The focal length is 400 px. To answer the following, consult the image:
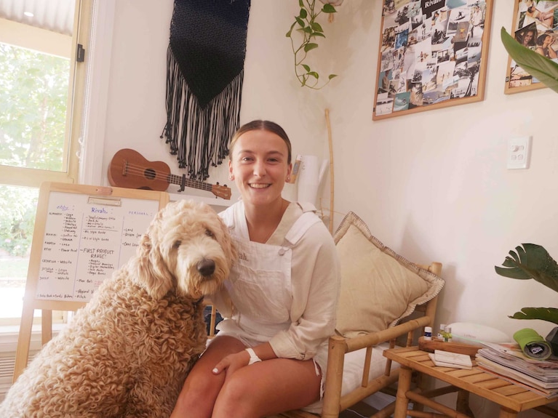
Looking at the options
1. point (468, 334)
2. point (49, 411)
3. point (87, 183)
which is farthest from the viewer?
point (87, 183)

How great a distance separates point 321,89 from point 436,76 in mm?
936

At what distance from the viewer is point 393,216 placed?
2338 millimetres

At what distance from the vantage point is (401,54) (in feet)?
7.70

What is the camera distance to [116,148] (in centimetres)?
218

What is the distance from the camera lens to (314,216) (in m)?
1.37

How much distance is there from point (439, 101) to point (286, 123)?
1035mm

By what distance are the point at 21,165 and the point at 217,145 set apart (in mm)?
1067

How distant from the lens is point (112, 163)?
2075 mm

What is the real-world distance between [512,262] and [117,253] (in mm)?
1530

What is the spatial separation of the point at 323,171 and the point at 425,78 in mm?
838

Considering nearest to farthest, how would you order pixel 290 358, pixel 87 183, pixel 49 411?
pixel 49 411 → pixel 290 358 → pixel 87 183

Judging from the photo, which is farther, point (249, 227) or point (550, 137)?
point (550, 137)

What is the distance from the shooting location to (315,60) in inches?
114

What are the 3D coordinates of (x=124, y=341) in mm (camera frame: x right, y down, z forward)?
(-436, 372, 1128)

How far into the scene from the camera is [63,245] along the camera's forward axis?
169cm

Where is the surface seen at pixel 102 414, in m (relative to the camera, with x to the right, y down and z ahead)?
(-0.48, 0.56, 1.10)

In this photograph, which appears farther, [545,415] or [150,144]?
[150,144]

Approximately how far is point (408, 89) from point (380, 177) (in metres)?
0.52

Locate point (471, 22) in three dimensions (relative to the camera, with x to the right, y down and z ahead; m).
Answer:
(0.95, -0.92, 2.00)

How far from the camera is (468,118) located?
2.00m

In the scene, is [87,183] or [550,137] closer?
[550,137]

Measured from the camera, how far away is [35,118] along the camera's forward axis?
2171 mm
